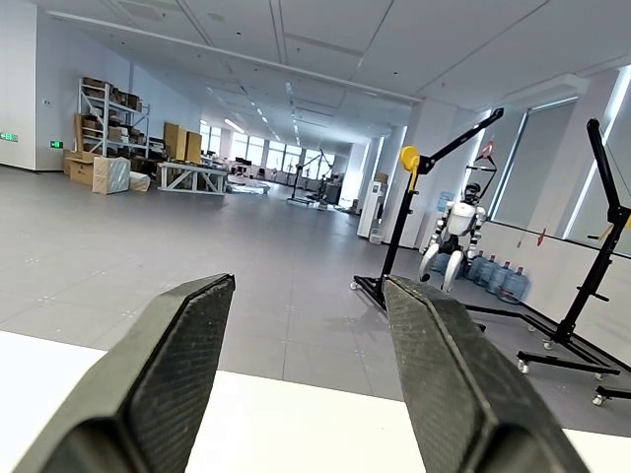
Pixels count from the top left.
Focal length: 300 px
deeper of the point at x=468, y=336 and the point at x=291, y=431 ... The point at x=291, y=431
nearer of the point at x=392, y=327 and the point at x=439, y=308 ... The point at x=439, y=308
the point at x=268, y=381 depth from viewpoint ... 459 mm
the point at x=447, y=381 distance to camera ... 61 mm
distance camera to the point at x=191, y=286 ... 79 mm
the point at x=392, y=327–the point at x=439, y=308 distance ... 24 mm
